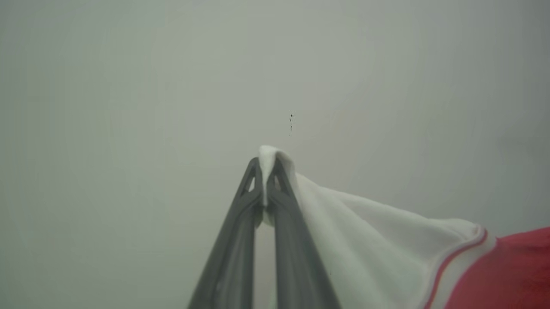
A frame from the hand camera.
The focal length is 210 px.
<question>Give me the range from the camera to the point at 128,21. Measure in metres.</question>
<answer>Close to 0.402 metres.</answer>
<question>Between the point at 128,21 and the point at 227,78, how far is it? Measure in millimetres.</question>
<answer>Approximately 219 millimetres.</answer>
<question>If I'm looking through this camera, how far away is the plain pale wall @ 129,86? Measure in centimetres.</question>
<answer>40.2 centimetres or so.</answer>
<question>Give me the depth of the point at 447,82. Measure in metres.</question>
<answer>That's 0.496 metres.</answer>
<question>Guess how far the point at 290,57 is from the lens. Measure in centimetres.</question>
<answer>The point at 290,57 sits about 46.3 centimetres away.</answer>
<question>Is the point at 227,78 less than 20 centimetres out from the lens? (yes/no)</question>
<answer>No</answer>
